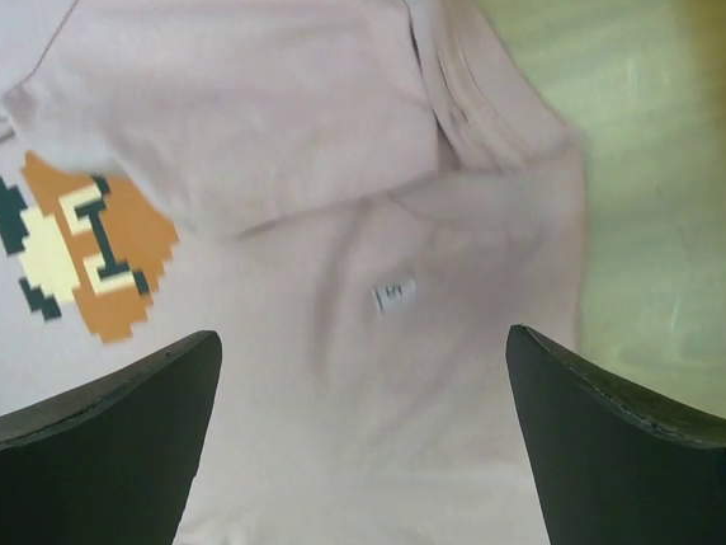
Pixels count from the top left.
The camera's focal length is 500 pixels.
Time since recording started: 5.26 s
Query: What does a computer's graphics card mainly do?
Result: It mainly produces the images shown on the screen.
Query: Which has more distance from the camera: the point at column 241, row 487 or the point at column 441, row 405? Use a full sentence.
Result: Of the point at column 441, row 405 and the point at column 241, row 487, the more remote from the camera is the point at column 241, row 487.
Query: Please tell me the depth of the small label at column 395, row 295 as seen from the camera. Roughly is fine. Use a full sentence.
Result: The z-distance from the camera to the small label at column 395, row 295 is 0.23 m.
Query: Answer this for the image: the point at column 33, row 395 closer to the camera than the point at column 600, row 208? (yes/no)
Result: No
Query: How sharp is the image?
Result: Slightly blurry and soft
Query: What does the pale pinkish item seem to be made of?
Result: It seems to be made of soft fabric.
Query: Range to the point at column 432, row 45? Roughly is fine. Use a full sentence.
Result: Relative to the camera, the point at column 432, row 45 sits at a depth of 0.20 m.
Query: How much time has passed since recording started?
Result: 5.26 seconds have passed since recording started.
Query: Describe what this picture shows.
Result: A pale pinkish garment with a pixel-style design and a small tag lies partly folded on a yellow-green surface, with two dark gripper fingers at the bottom edges of the view.
